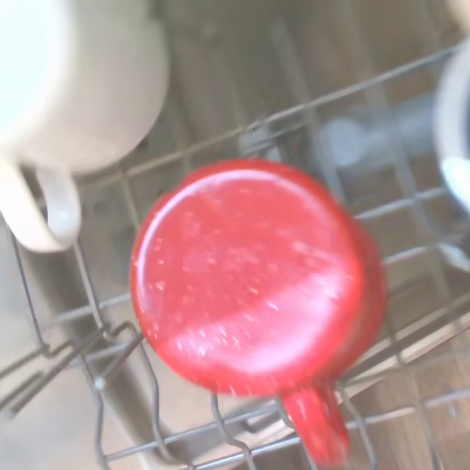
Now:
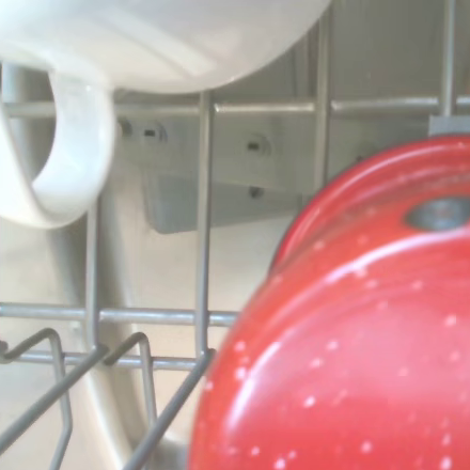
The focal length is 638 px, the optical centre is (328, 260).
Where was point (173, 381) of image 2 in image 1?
[165, 386]
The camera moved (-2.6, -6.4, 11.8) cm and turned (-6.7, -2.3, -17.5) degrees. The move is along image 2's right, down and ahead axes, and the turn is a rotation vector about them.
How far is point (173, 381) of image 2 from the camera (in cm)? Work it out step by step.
In image 1: (165, 386)
Lens distortion: small
Without the rotation = (165, 386) rotated by (6.7, 2.3, 17.5) degrees = (175, 261)
Disparity in y = 261 - 381 = -120 px
Pixels from centre = 261 - 260 = 1 px
Depth = (focal length * move down - pixels from centre * move ahead) / disparity = (638 * (-6.4) - 1 * 11.8) / (-120) = (-4083.2 - 11.8) / (-120) = -4095 / (-120) = 34.1 cm
